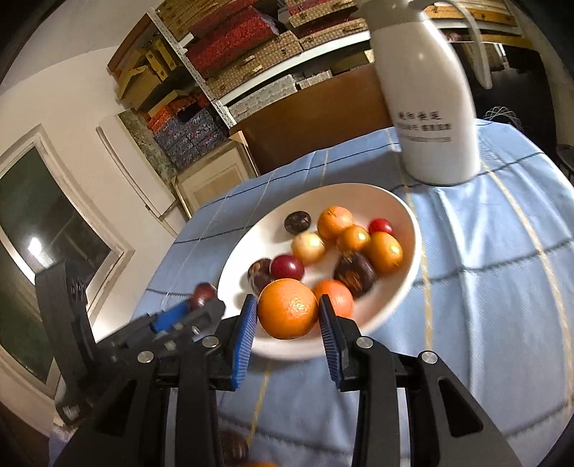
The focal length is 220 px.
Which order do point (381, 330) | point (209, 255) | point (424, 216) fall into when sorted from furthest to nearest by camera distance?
point (209, 255)
point (424, 216)
point (381, 330)

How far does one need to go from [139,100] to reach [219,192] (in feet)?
3.155

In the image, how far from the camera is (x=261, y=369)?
0.211 meters

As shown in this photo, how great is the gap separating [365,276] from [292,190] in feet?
1.035

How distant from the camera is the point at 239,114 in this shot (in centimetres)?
106.4

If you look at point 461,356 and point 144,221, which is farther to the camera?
point 144,221

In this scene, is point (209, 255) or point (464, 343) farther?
point (209, 255)

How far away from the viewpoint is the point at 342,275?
0.678ft

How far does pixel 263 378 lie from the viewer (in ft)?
0.659

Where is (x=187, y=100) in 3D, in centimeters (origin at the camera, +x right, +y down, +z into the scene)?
(-75.3, -107.6, 126.8)

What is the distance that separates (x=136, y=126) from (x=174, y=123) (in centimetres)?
31.8

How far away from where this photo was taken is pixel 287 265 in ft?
0.808

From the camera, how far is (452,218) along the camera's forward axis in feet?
0.693

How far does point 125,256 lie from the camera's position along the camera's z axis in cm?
112.3

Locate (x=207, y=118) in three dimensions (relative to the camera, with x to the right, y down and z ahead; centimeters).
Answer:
(-50.0, -78.0, 113.7)

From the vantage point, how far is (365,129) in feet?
3.021

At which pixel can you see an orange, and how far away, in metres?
(289,309), 0.113 metres

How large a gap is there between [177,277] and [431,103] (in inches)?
22.08
